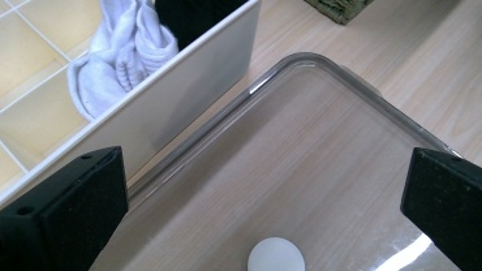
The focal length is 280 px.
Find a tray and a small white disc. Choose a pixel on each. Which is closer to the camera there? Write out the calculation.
Tray: pixel (289, 170), depth: about 20.2 cm
Small white disc: pixel (276, 267), depth: about 17.3 cm
Depths: 17.3 < 20.2
Closer: small white disc
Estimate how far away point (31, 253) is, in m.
0.056
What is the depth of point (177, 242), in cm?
18.1
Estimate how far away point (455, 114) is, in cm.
22.4
